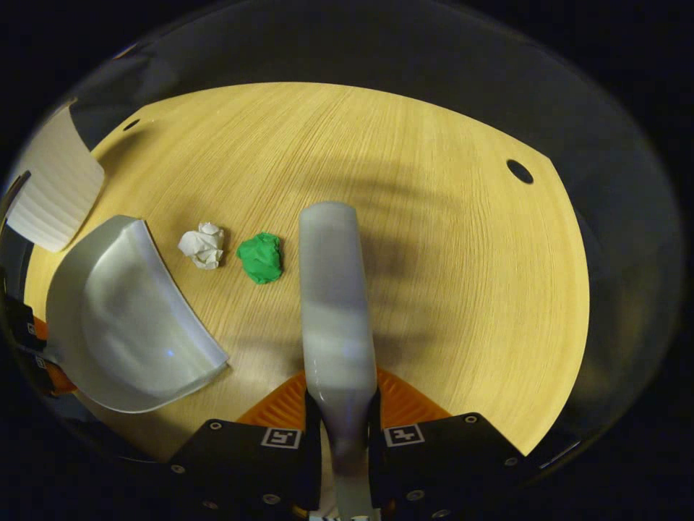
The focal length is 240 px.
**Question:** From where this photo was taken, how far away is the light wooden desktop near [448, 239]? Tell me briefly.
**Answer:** Roughly 20.9 centimeters.

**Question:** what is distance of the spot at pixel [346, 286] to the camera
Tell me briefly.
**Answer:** 12.5 centimeters or so.

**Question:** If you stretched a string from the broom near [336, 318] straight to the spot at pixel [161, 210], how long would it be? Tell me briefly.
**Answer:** Just about 23.7 centimeters.

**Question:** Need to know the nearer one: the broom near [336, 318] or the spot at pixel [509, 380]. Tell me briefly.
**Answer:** The broom near [336, 318], it seems.

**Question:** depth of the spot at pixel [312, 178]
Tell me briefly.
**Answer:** It's roughly 22.0 centimeters from the lens.

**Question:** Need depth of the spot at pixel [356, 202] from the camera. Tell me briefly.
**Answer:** I'd estimate 21.3 centimeters.

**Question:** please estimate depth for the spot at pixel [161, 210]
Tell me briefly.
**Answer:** The spot at pixel [161, 210] sits about 19.2 centimeters away.

